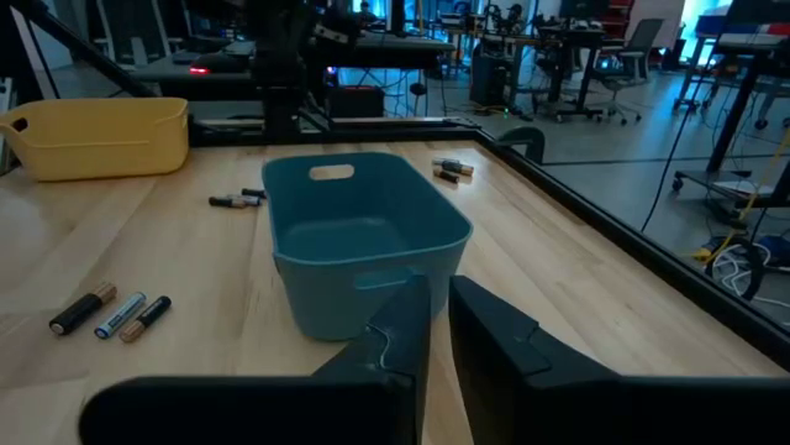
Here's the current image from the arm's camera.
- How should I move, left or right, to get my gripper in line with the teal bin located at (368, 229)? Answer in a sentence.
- Aligning the TCP with the teal bin located at (368, 229) requires a shift to the left.
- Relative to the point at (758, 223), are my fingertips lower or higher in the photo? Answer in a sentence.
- In the photo, the fingertips appear lower than the point at (758, 223).
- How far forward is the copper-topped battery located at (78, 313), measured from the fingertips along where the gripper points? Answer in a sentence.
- Projected onto the approach axis, the distance from the fingertips to the copper-topped battery located at (78, 313) comes to 15.8 cm.
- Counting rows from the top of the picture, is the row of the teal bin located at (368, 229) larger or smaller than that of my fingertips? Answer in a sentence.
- The row number is smaller for the teal bin located at (368, 229).
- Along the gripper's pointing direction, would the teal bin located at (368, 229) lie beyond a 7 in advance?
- yes
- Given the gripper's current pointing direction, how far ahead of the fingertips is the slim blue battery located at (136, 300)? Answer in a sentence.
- The gripper's remaining advance to be level with the slim blue battery located at (136, 300) is 17.7 cm.
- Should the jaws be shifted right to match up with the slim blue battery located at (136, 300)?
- no
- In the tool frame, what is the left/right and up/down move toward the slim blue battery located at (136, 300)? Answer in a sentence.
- The alignment correction needed for the slim blue battery located at (136, 300) in the gripper's own frame is 21.8 cm left and 11.1 cm down.
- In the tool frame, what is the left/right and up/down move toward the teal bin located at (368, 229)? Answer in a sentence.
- The sideways and vertical offset from the gripper's axis to the teal bin located at (368, 229) is 4.5 cm left and 10.3 cm down.
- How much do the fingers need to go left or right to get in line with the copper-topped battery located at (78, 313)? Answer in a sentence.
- In the left-right direction, the copper-topped battery located at (78, 313) is displaced from the claw by 25.0 cm left.
